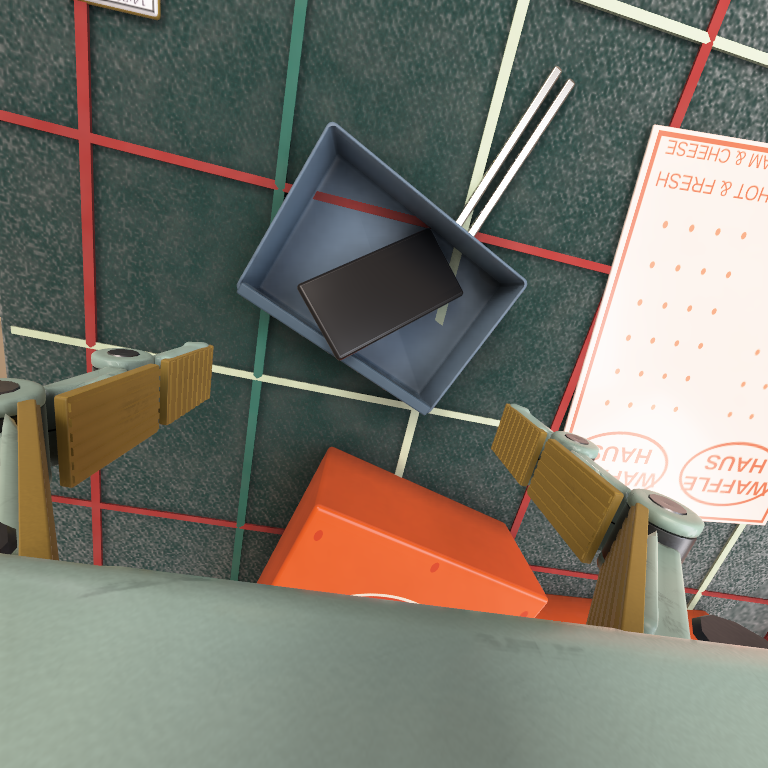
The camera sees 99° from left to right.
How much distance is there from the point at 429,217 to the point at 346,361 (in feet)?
0.524

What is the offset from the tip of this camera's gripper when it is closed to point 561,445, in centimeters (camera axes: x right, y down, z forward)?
(9.6, 1.9, -4.8)

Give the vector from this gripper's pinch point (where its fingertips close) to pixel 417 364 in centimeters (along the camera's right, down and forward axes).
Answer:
(5.3, -3.2, 18.0)

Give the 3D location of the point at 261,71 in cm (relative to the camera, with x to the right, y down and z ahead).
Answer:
(-11.2, -28.6, 29.9)

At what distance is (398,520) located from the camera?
0.337 metres

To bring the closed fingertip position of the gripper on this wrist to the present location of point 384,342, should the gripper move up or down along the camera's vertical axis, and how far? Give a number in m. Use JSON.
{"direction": "up", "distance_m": 0.057}

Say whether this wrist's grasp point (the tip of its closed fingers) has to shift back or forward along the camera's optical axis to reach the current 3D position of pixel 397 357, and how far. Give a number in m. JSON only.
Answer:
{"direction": "forward", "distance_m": 0.176}

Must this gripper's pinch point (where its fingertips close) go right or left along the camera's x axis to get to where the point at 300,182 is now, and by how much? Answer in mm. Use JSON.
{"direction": "left", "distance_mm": 57}

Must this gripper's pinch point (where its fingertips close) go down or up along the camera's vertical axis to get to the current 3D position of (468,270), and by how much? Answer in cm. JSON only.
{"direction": "up", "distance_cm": 13.3}

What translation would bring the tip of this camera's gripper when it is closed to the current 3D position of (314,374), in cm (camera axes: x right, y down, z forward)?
(-6.8, -2.1, 18.4)

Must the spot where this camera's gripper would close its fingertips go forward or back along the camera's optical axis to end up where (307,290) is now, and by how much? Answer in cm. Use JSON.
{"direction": "forward", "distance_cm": 9.2}

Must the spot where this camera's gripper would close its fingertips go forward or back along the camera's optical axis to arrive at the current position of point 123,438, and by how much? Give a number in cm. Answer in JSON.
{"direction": "back", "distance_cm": 7.5}

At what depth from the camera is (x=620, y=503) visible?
0.411ft

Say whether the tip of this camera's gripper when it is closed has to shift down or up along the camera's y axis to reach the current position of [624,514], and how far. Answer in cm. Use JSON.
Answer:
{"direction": "down", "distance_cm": 3.8}

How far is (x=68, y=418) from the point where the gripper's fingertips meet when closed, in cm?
13.0

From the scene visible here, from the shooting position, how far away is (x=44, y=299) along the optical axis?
1.136ft

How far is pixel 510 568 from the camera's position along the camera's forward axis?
359 mm

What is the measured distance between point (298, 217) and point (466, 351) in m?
0.217

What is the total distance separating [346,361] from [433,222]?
16.1cm

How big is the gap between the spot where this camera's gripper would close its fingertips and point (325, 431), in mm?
219
